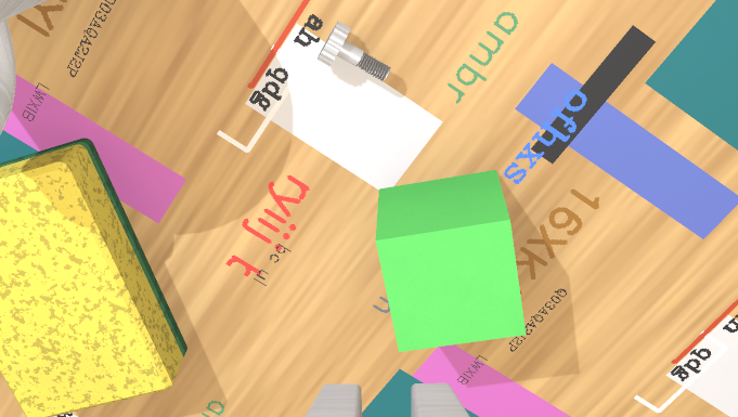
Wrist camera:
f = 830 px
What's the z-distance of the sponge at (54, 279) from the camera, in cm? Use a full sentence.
The distance between the lens and the sponge at (54, 279) is 29.6 cm.

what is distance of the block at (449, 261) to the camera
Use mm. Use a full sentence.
Seen from the camera, the block at (449, 261) lies at a depth of 270 mm.

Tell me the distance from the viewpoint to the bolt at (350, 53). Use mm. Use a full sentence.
From the viewpoint of this photo, the bolt at (350, 53) is 277 mm away.

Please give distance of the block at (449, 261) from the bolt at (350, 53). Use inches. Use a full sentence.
A string stretched from the block at (449, 261) to the bolt at (350, 53) would measure 3.0 in.

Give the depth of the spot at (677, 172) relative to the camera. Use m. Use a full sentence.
The spot at (677, 172) is at a depth of 0.300 m.

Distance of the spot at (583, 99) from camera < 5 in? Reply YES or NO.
NO.

